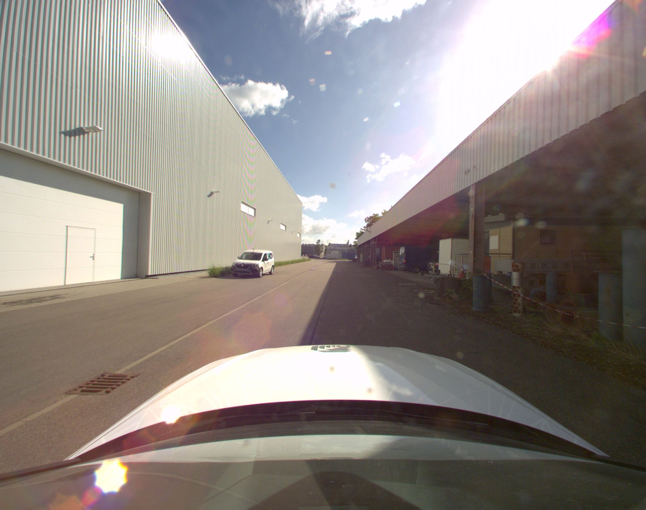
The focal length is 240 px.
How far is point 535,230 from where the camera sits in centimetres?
897

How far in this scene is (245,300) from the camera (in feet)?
27.3

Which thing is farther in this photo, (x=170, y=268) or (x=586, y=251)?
(x=170, y=268)

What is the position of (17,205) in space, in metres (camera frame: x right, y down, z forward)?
(-10.07, -1.55, 7.85)

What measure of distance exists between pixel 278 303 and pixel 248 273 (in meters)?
7.86

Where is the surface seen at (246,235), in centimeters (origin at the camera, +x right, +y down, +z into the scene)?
(-854, -189, 2536)

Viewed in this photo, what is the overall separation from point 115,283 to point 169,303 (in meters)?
5.61

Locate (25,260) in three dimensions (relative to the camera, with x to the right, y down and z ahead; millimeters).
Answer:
(-10126, 238, 8105)

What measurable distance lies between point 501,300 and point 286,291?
7.69 metres

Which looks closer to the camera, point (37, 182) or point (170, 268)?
point (37, 182)

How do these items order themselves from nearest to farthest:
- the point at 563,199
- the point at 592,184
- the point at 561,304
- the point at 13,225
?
1. the point at 561,304
2. the point at 13,225
3. the point at 592,184
4. the point at 563,199

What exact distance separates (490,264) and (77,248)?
15517 millimetres

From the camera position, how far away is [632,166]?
9240 mm

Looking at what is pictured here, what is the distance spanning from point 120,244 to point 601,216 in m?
20.1

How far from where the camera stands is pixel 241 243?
79.1 feet

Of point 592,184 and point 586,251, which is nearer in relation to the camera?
point 586,251

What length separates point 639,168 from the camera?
9.33 meters

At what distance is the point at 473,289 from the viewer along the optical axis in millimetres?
6635

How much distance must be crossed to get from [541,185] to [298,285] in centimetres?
1329

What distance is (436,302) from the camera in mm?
7506

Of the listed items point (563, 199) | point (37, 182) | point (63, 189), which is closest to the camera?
point (37, 182)

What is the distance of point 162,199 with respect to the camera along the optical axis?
13.4 meters

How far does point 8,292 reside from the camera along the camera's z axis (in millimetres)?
7647
